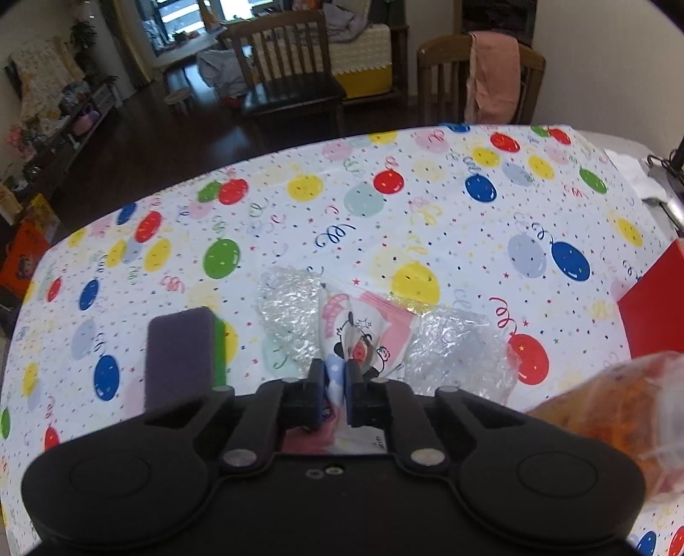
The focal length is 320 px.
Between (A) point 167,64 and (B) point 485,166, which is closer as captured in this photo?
(B) point 485,166

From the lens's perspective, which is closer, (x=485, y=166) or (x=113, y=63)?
(x=485, y=166)

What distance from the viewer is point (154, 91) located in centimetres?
287.9

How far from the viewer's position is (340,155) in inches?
15.11

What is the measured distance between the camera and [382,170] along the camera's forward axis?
1.180 ft

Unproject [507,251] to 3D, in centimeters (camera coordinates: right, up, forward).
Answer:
(17.0, 3.9, 28.4)

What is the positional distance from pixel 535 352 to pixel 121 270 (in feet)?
1.511

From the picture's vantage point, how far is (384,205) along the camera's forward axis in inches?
12.98

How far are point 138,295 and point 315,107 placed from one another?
1.164 metres

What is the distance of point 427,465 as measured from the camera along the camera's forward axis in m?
0.053

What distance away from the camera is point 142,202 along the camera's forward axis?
39.9 cm

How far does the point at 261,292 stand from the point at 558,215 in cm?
34.2

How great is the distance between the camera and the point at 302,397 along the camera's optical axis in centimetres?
9.5

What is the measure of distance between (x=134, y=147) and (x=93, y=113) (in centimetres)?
128.7

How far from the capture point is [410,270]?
0.286 meters

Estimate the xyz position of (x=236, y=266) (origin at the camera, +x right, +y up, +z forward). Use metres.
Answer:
(-0.101, 0.025, 0.312)

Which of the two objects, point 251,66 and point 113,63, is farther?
point 113,63
